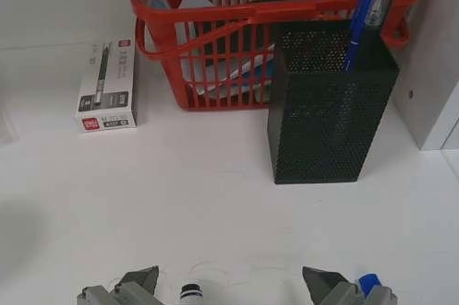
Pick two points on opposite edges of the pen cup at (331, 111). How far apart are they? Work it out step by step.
Real size: about 12.7 cm
Edge pixels: (325, 182), (339, 21)
Size in pixels = sqrt((339 - 325)^2 + (182 - 21)^2) = 162 px
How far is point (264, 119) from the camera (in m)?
0.37
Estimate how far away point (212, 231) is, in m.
0.29
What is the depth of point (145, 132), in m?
0.37
